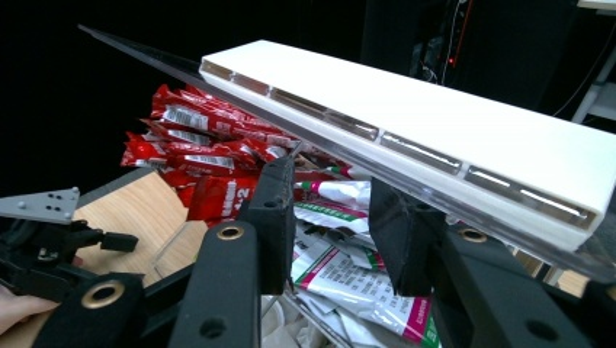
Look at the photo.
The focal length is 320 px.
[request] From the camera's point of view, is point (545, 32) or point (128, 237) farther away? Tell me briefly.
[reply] Point (545, 32) is farther.
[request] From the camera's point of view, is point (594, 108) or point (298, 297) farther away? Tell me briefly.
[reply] Point (594, 108) is farther.
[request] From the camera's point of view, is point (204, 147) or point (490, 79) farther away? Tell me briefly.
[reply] Point (490, 79) is farther.
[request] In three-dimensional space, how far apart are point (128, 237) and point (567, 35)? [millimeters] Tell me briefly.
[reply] Close to 1536 millimetres.
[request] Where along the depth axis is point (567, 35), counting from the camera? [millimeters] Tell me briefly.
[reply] I'd say 1164 millimetres.
